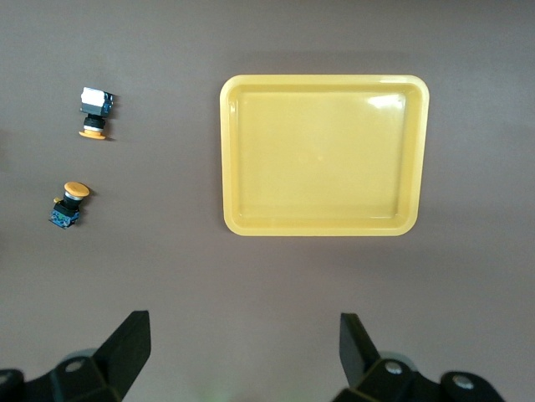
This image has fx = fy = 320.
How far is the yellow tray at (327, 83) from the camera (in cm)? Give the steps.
Actual size ≈ 33.4 cm
Edges: (221, 155), (423, 155)
Size in pixels = 423 − 221 = 202 px
Depth = focal length × actual size ÷ size in pixels = 320 × 33.4 ÷ 202 = 52.9 cm
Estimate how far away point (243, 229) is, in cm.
56.6
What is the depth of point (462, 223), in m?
0.58
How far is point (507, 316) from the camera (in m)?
0.62
